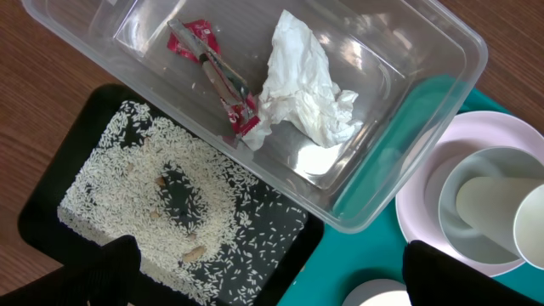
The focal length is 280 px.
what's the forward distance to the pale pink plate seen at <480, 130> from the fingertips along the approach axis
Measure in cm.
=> 21.7
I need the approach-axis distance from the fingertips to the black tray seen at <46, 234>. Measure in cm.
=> 16.8
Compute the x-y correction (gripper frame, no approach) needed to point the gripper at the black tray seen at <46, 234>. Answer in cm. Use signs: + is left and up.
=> [25.9, -14.8]
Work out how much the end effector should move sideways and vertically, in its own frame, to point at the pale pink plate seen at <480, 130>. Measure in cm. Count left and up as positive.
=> [-23.3, -3.9]
